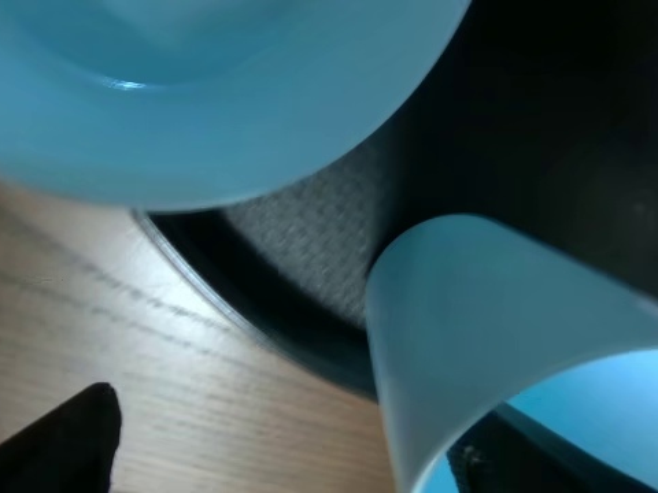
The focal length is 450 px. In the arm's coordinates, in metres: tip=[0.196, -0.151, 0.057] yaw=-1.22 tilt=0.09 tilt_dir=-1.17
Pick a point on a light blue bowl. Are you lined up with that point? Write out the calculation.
Light blue bowl: pixel (166, 104)
Going straight down, the gripper lands at: (263, 267)
Error right in the picture ≈ -0.023 m
Error up in the picture ≈ 0.056 m
Picture right, in the arm's axes = (cos(yaw), sin(yaw)) = (cos(-1.22), sin(-1.22)) = (0.344, -0.939)
Picture up, in the arm's axes = (-sin(yaw), cos(yaw)) = (0.939, 0.344)
Move = error right × picture right + error up × picture up = -0.023 × (0.344, -0.939) + 0.056 × (0.939, 0.344) = (0.045, 0.041) m
Target = tip + move = (0.196, -0.151) + (0.045, 0.041) = (0.241, -0.110) m
Length of the move = √(0.045² + 0.041²) = 0.061 m
Lined up (within 0.02 m)? 0.061 ≥ 0.02, so no
